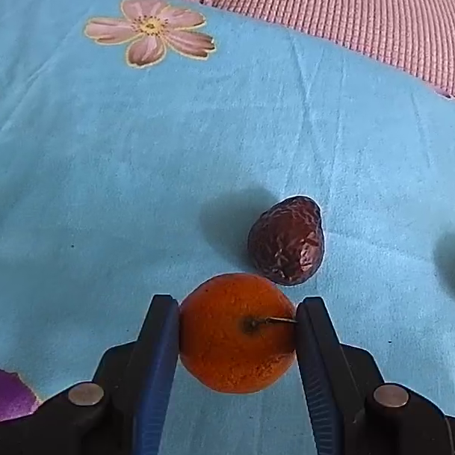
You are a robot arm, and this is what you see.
If a radar at the camera scanned the scene, which of the dark wrinkled fruit at x=288, y=235 or the orange at x=230, y=344 would give the longer echo delay?
Answer:
the dark wrinkled fruit
If the photo is cropped starting at the lower edge, would the orange at x=230, y=344 be removed before the dark wrinkled fruit at x=288, y=235?
Answer:
yes
Moving straight at a fixed speed, which of the orange at x=230, y=344 or the dark wrinkled fruit at x=288, y=235 would take the camera more seconds to touch?
Answer:
the dark wrinkled fruit
